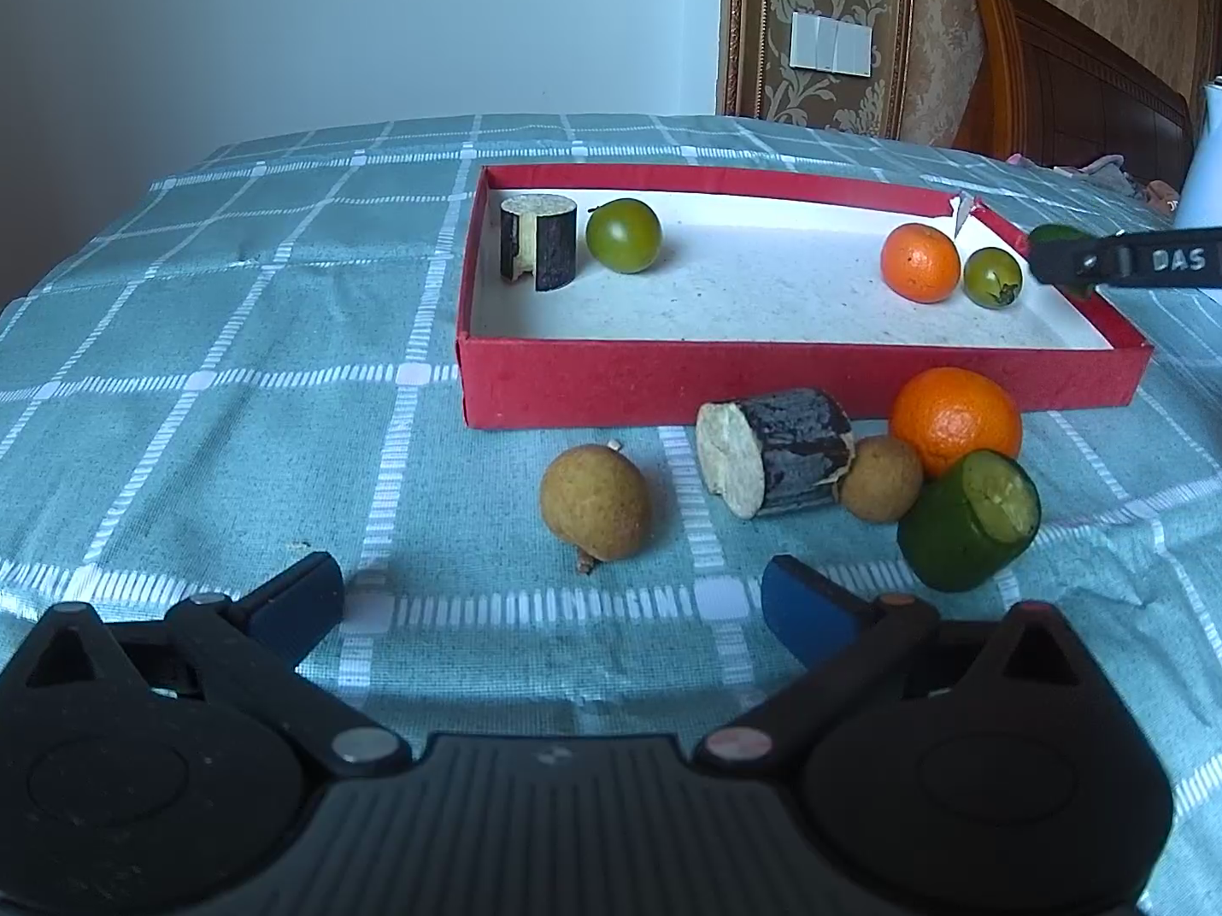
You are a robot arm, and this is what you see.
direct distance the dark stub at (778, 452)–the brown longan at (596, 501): 5 cm
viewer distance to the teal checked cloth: 24 cm
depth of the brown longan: 15 cm
